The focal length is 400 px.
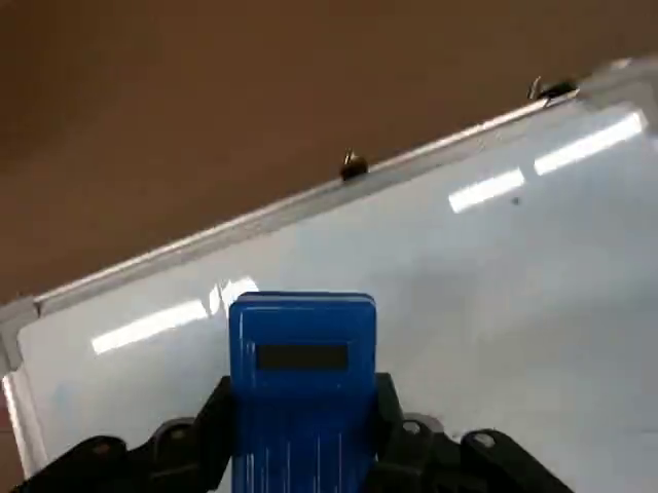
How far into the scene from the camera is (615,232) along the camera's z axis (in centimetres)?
21.3

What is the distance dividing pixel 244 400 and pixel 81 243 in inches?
8.47

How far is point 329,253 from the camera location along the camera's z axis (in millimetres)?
240

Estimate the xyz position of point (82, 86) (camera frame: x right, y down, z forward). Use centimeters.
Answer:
(-17.9, -11.7, 28.5)

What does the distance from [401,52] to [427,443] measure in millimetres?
224

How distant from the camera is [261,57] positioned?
26.1cm

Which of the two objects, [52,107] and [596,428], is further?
[52,107]

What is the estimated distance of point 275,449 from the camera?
0.13m

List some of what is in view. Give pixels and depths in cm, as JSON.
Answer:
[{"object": "blue eraser", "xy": [301, 350], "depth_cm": 13.1}]

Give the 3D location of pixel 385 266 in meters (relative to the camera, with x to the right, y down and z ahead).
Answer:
(0.032, 0.011, 0.234)

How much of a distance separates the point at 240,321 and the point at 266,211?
122mm

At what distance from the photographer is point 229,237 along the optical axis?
25.0 centimetres

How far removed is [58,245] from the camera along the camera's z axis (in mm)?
283

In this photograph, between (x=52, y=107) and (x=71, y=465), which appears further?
(x=52, y=107)

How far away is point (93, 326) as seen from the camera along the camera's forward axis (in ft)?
0.88

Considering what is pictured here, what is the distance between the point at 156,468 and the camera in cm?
8.9

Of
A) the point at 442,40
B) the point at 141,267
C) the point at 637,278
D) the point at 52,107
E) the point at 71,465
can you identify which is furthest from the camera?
the point at 52,107

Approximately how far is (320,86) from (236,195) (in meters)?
0.09
